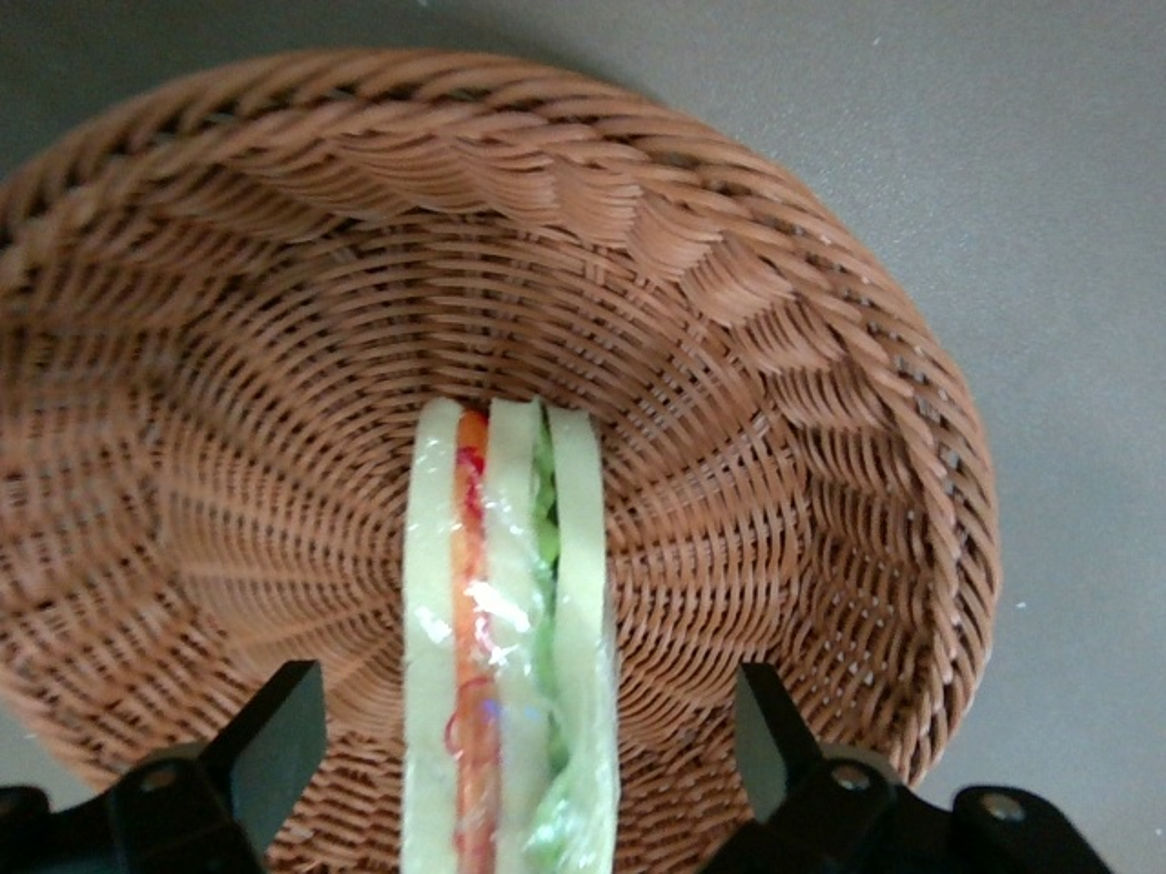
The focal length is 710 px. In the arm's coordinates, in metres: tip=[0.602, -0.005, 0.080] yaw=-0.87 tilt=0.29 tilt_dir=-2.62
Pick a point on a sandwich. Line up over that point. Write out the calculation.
Sandwich: pixel (511, 638)
Spot straight below the gripper: (537, 661)
Offset right in the image: about -0.007 m
Offset up in the image: about 0.004 m
Image right, in the arm's axes = (cos(yaw), sin(yaw)) = (cos(-0.87), sin(-0.87)) = (0.645, -0.764)
Image up, in the arm's axes = (-sin(yaw), cos(yaw)) = (0.764, 0.645)
Move = offset right * image right + offset up * image up = -0.007 * (0.645, -0.764) + 0.004 * (0.764, 0.645) = (-0.001, 0.008) m
Goal = tip + move = (0.602, -0.005) + (-0.001, 0.008) = (0.601, 0.003) m
Distance to move = sqrt((-0.001)^2 + 0.008^2) = 0.008 m
Lined up to begin with (within 0.02 m)? 0.008 < 0.02, so yes
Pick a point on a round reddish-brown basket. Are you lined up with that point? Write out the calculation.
Round reddish-brown basket: pixel (767, 330)
Spot straight below the gripper: (537, 661)
Offset right in the image: about 0.055 m
Offset up in the image: about 0.068 m
Image right, in the arm's axes = (cos(yaw), sin(yaw)) = (cos(-0.87), sin(-0.87)) = (0.645, -0.764)
Image up, in the arm's axes = (-sin(yaw), cos(yaw)) = (0.764, 0.645)
Move = offset right * image right + offset up * image up = 0.055 * (0.645, -0.764) + 0.068 * (0.764, 0.645) = (0.087, 0.002) m
Goal = tip + move = (0.602, -0.005) + (0.087, 0.002) = (0.689, -0.003) m
Distance to move = sqrt(0.087^2 + 0.002^2) = 0.087 m
Lined up (within 0.02 m)? 0.087 >= 0.02, so no
